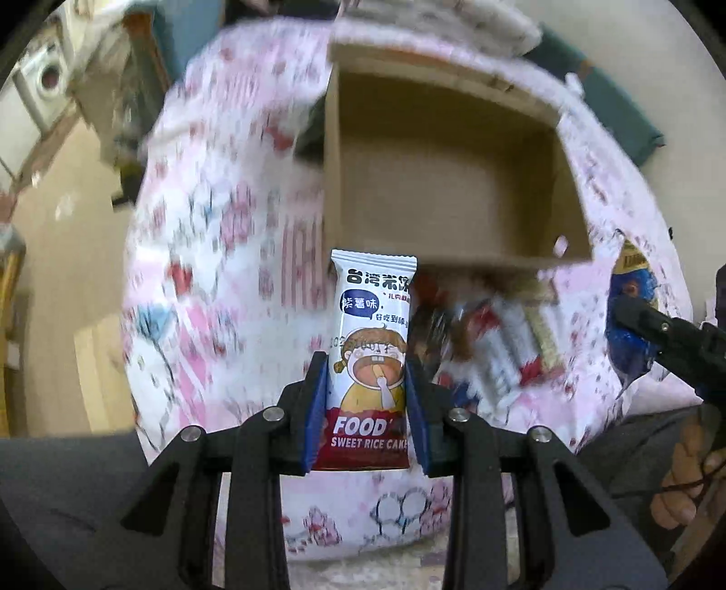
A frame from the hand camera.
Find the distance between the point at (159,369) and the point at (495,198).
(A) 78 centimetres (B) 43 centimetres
B
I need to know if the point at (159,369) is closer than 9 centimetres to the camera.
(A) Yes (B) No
B
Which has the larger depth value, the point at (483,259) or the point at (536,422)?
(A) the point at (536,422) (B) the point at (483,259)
A
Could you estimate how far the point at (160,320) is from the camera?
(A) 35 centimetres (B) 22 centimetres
B
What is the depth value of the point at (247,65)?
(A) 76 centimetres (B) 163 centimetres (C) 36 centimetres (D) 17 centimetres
C
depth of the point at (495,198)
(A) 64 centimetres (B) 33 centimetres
B
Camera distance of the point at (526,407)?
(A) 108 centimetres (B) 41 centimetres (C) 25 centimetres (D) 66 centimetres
C
